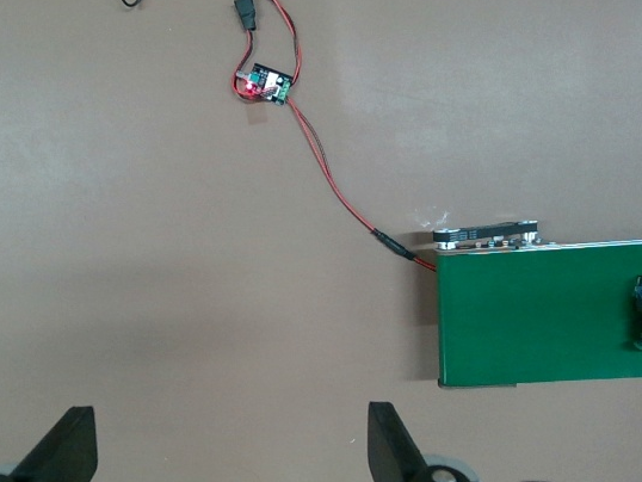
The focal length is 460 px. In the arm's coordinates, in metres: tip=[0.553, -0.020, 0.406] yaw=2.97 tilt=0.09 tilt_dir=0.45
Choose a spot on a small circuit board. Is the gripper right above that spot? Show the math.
Small circuit board: pixel (269, 85)
Where the gripper would land: (279, 243)
Error right in the picture ≈ -0.008 m
Error up in the picture ≈ 0.188 m
Picture right, in the arm's axes = (cos(yaw), sin(yaw)) = (cos(2.97), sin(2.97)) = (-0.985, 0.171)
Picture up, in the arm's axes = (-sin(yaw), cos(yaw)) = (-0.171, -0.985)
Move = error right × picture right + error up × picture up = -0.008 × (-0.985, 0.171) + 0.188 × (-0.171, -0.985) = (-0.024, -0.187) m
Goal = tip + move = (0.553, -0.020) + (-0.024, -0.187) = (0.529, -0.207) m
Length of the move = √((-0.024)² + (-0.187)²) = 0.189 m
Lined up (within 0.02 m)? 0.189 ≥ 0.02, so no
